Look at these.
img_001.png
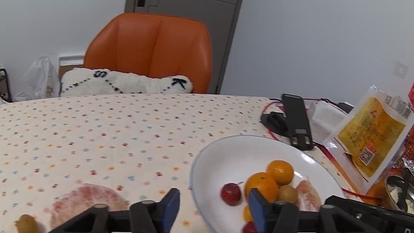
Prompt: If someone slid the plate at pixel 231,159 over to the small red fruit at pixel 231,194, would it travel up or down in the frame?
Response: down

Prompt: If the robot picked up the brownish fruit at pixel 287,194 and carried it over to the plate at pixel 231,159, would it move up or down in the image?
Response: up

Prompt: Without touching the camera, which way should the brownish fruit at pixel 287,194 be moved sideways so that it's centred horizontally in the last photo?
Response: left

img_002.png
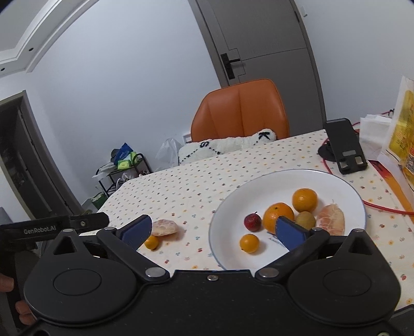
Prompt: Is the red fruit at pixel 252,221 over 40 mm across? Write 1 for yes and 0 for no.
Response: 0

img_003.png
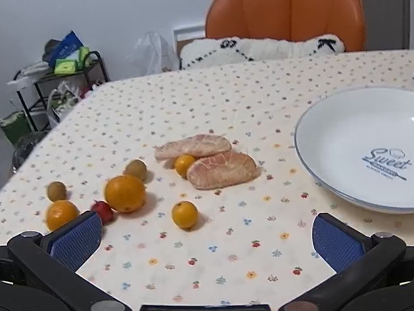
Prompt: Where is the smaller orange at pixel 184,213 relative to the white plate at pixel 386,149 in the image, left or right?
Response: left

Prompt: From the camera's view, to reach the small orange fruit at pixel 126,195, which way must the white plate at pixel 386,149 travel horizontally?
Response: left

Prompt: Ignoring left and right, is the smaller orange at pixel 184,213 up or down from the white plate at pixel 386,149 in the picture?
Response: down

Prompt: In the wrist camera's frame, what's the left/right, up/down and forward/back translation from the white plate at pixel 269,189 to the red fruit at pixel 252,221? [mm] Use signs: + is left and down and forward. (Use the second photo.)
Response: [37, 39, -47]

